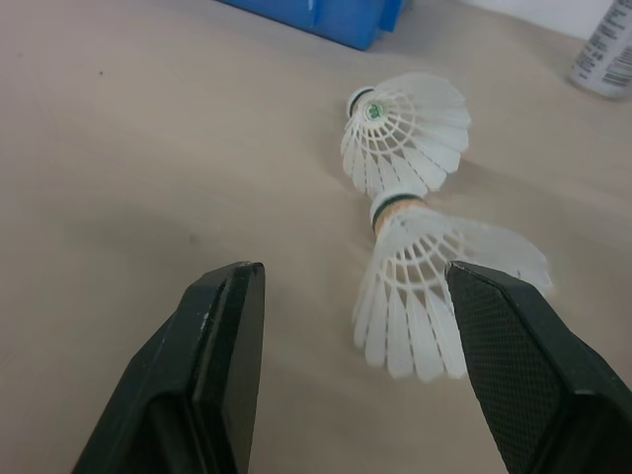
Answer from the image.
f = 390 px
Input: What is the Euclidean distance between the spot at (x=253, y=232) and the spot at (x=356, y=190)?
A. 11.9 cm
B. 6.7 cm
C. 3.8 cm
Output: B. 6.7 cm
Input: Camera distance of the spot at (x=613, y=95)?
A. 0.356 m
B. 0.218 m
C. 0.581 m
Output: A. 0.356 m
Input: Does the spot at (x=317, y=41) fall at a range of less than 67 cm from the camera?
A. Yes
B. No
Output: A. Yes
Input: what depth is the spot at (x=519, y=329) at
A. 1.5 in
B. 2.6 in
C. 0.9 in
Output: B. 2.6 in
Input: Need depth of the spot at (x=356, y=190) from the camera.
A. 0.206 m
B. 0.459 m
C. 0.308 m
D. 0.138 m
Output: A. 0.206 m
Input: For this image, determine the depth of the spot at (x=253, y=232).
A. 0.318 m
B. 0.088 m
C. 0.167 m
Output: C. 0.167 m
